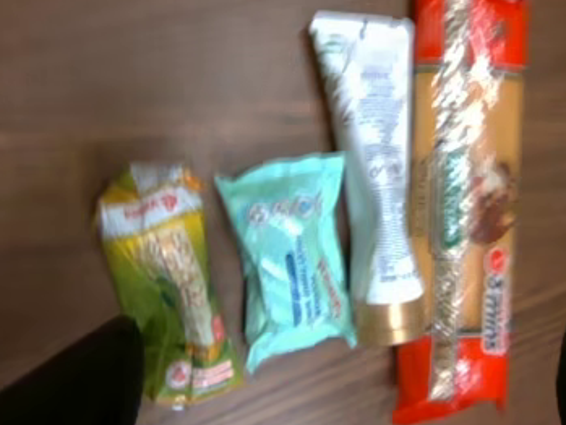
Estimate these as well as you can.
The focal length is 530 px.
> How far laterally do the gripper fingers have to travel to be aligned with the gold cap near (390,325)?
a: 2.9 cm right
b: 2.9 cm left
a
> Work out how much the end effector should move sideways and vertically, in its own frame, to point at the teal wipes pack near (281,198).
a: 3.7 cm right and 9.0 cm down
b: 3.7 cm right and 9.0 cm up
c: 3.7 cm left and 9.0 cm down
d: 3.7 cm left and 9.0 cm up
c
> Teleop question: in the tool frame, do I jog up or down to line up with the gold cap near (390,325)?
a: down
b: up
a
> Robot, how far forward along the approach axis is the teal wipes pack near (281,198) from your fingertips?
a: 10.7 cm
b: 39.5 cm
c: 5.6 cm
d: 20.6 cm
d
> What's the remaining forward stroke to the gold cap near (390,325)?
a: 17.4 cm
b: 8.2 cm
a
